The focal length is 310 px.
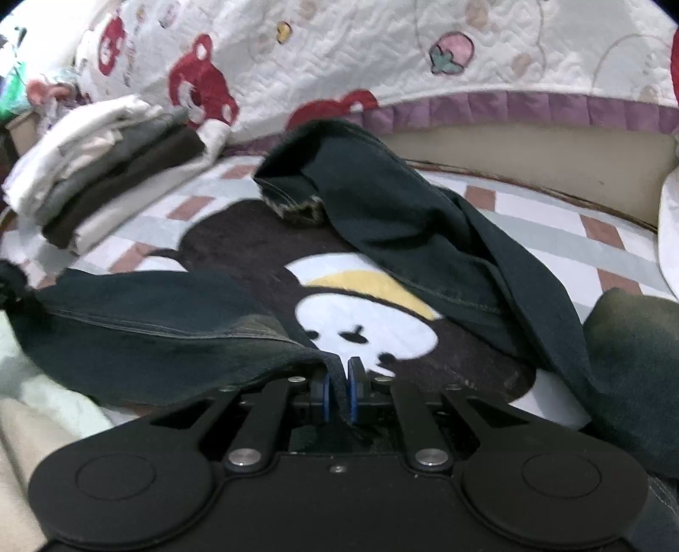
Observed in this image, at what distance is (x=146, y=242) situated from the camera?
40.5cm

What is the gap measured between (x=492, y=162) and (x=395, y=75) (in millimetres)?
204

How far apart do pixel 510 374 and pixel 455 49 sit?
42.8 cm

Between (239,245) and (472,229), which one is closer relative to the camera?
(472,229)

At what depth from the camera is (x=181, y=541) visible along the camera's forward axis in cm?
3.3

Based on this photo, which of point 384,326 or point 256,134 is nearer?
point 384,326

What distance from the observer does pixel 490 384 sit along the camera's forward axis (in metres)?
0.206

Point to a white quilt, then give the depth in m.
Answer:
(381, 50), 0.371 m

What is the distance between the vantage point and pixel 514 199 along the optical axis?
38.4 centimetres

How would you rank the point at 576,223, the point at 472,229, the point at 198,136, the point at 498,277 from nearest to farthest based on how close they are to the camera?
the point at 498,277 < the point at 472,229 < the point at 576,223 < the point at 198,136

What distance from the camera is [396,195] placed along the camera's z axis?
0.964 feet

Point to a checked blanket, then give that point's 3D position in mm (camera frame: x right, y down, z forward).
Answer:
(551, 204), at (314, -132, 371)

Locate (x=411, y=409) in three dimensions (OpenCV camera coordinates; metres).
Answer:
(0.020, 0.030, 0.078)

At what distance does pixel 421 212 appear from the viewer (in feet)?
0.930

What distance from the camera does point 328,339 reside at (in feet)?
0.832

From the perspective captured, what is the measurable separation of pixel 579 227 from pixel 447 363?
303mm

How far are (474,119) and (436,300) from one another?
312mm

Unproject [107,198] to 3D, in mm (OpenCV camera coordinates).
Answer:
(-395, -165, 420)

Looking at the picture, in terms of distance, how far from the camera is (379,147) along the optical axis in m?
0.307
